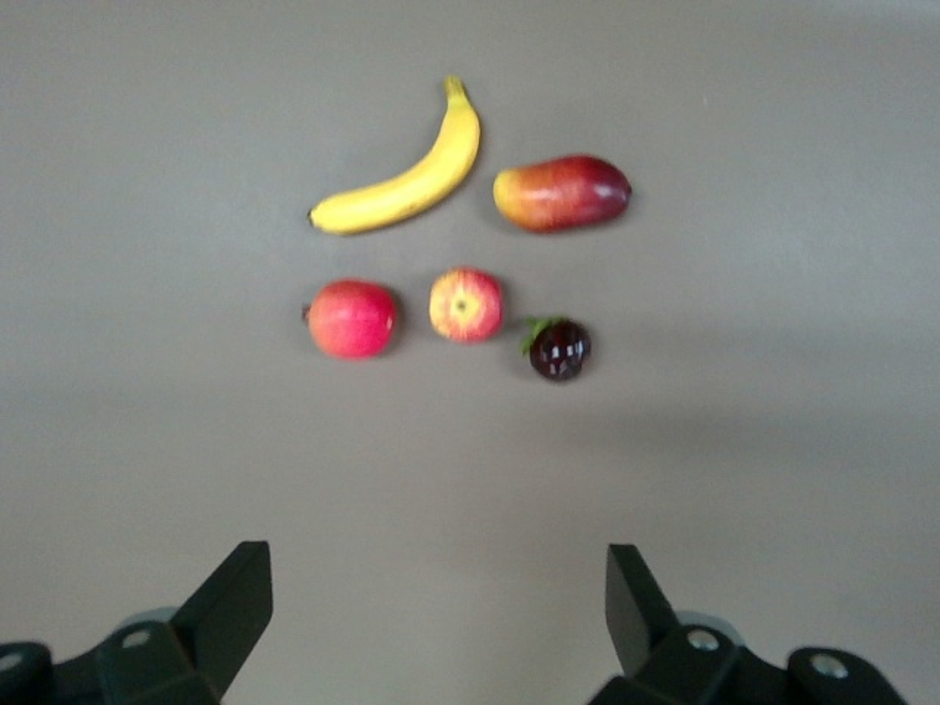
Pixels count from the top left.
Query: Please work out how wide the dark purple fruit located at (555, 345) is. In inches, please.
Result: 2.4
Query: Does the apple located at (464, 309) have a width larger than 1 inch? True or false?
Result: true
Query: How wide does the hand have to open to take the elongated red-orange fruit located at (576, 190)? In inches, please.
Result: 2.4
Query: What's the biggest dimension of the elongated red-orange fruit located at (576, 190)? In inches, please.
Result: 4.5
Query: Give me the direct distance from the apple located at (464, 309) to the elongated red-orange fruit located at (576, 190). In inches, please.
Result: 5.6
